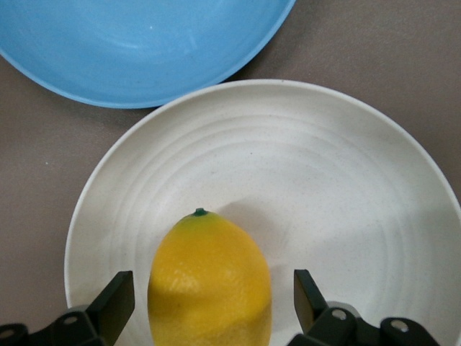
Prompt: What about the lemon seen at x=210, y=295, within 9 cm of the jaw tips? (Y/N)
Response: Y

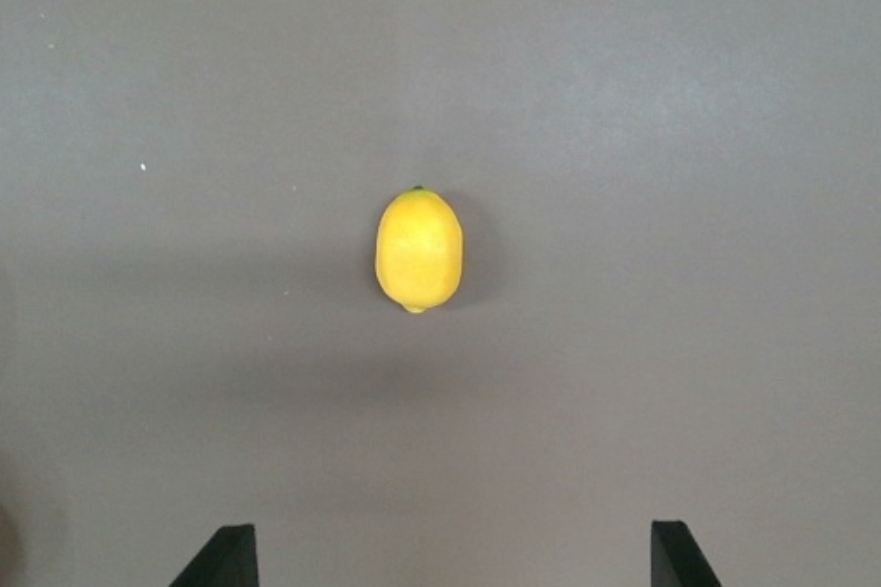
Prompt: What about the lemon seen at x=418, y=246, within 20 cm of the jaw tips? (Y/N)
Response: N

